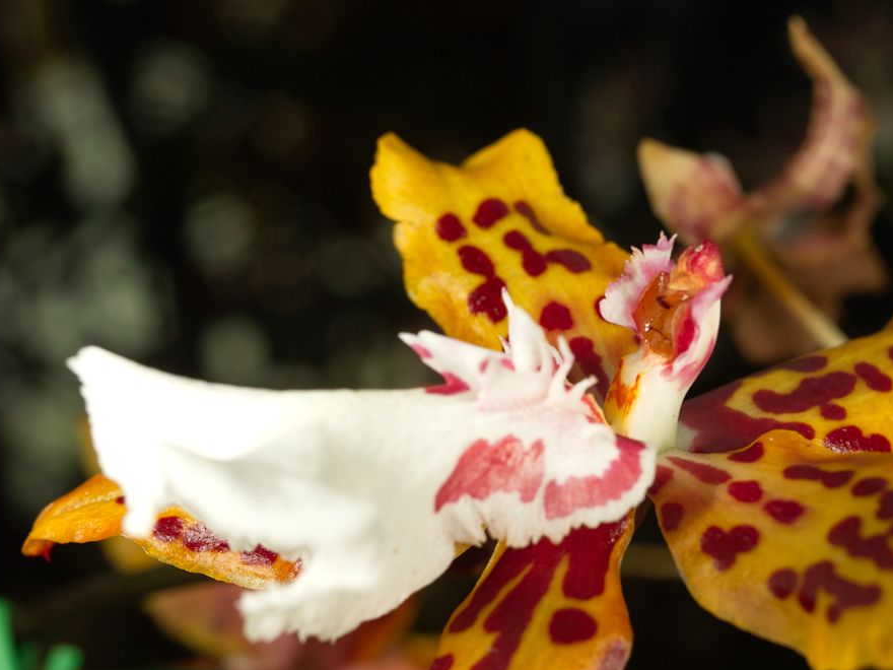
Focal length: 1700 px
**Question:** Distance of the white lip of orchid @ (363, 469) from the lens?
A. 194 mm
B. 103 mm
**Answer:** B. 103 mm

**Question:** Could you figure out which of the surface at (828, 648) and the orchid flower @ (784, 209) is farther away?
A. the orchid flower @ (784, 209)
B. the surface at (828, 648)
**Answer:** A. the orchid flower @ (784, 209)

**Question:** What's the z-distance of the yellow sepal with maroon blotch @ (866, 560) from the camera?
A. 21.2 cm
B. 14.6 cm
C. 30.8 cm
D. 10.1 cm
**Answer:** D. 10.1 cm

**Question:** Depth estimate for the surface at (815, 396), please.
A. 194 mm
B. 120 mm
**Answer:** B. 120 mm

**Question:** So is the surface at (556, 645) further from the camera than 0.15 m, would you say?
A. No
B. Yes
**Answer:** A. No

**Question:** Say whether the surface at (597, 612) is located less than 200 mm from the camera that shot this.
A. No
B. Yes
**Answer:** B. Yes

